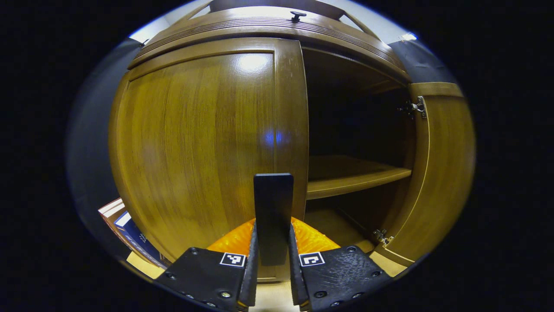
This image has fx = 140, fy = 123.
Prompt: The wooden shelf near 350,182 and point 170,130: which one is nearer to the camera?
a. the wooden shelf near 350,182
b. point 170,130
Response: b

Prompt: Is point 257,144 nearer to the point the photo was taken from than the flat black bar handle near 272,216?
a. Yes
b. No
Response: b

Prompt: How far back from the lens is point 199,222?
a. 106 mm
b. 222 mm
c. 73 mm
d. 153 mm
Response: d

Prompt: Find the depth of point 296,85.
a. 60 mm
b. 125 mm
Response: b

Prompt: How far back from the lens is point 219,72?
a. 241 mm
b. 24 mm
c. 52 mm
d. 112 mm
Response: d

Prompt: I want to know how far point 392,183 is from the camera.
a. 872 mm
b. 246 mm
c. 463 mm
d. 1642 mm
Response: b

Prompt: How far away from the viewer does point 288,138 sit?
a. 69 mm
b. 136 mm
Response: b

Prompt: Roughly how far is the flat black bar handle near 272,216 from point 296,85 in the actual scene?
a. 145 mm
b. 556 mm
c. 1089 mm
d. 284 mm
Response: a

